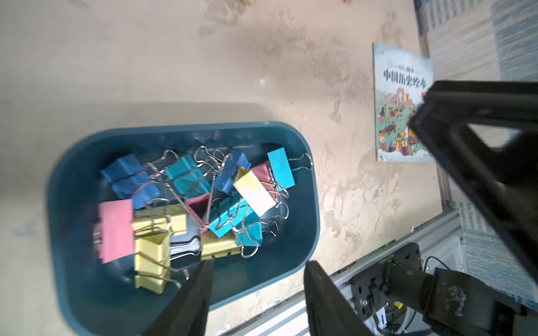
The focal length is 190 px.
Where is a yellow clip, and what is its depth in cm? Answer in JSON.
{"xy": [247, 183], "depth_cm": 20.8}
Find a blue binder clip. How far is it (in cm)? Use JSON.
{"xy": [124, 174], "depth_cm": 18.2}
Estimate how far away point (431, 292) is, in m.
0.289
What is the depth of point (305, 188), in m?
0.240
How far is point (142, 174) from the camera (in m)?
0.191
